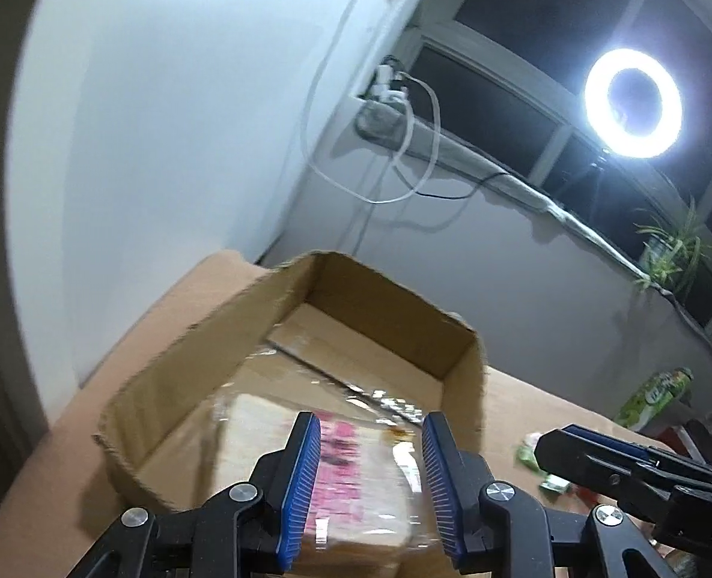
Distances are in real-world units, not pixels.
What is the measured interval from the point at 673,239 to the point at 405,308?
82.5cm

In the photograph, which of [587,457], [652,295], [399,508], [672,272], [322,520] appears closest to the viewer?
[587,457]

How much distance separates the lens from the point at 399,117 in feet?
2.134

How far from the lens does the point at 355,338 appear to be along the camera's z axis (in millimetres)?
335

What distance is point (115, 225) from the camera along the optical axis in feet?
0.594

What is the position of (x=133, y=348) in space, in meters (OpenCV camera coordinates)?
(-0.162, 0.039, 0.231)

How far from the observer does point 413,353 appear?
0.337m

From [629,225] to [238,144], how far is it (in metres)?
0.929

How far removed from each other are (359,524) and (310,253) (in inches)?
8.58

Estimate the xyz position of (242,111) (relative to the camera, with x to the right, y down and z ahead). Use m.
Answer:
(-0.098, -0.155, 0.282)

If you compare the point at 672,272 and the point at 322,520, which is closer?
the point at 322,520

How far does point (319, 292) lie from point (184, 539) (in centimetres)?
29.2

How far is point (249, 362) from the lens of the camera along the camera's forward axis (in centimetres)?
25.8

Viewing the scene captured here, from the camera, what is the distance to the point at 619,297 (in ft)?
2.450

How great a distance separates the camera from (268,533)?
0.065 meters

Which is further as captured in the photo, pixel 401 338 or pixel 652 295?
pixel 652 295

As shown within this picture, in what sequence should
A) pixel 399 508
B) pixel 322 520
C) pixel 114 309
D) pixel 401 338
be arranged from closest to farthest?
1. pixel 322 520
2. pixel 399 508
3. pixel 114 309
4. pixel 401 338

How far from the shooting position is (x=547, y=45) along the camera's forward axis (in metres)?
1.088

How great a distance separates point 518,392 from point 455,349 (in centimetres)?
13.2

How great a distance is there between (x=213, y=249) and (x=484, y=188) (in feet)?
1.765

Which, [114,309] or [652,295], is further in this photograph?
[652,295]

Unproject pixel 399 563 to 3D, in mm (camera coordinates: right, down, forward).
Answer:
(23, 152, 164)

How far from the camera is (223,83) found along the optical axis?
22.4 cm
